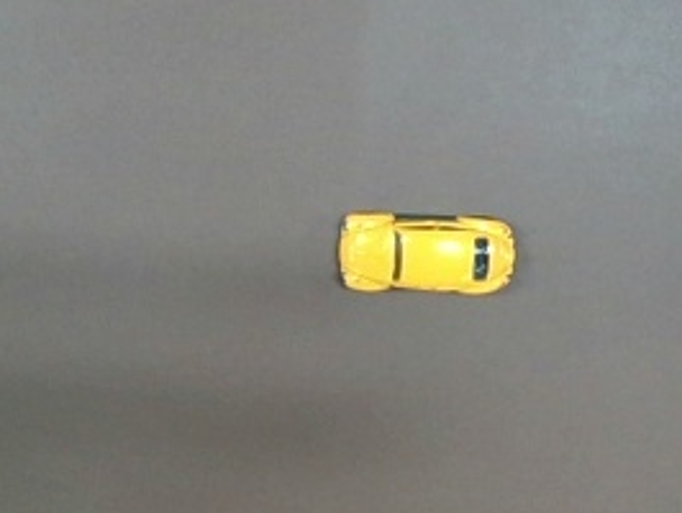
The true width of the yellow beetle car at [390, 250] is 1.7 inches.
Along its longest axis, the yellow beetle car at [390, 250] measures 4.0 inches.
